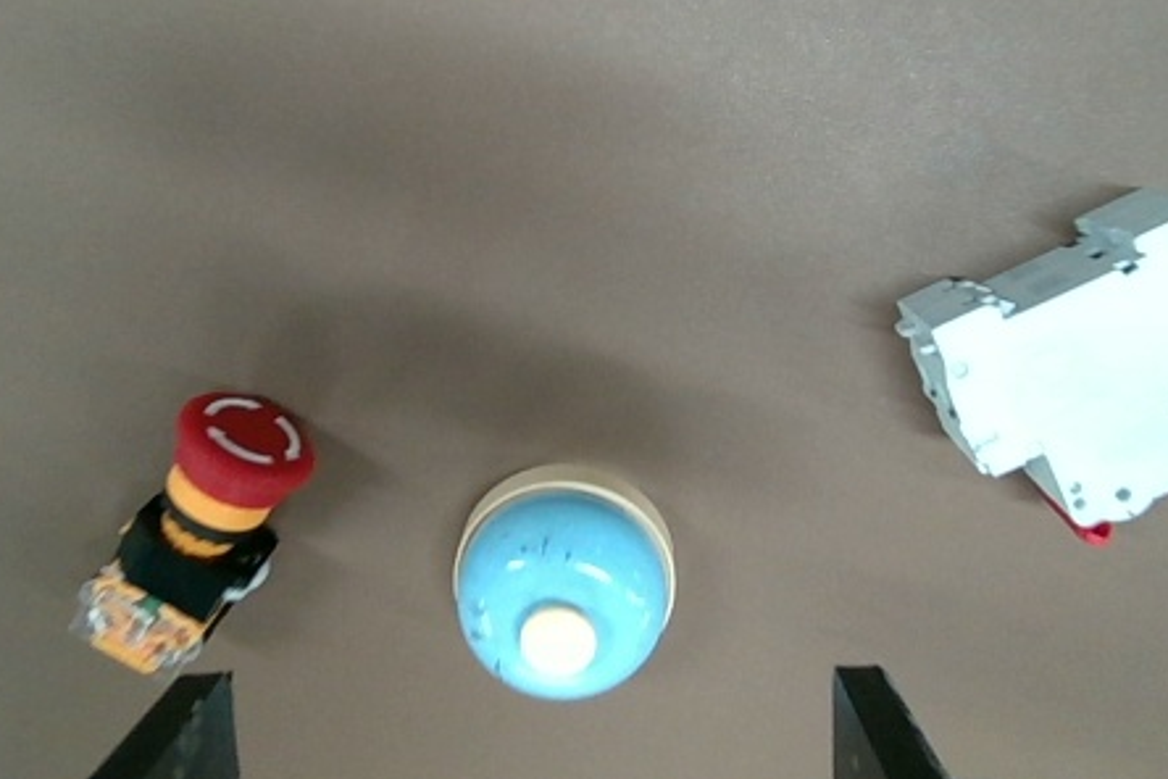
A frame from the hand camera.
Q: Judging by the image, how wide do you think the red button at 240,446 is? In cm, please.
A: Best guess: 3.6 cm.
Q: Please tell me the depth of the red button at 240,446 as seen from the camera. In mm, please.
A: It's 268 mm away.
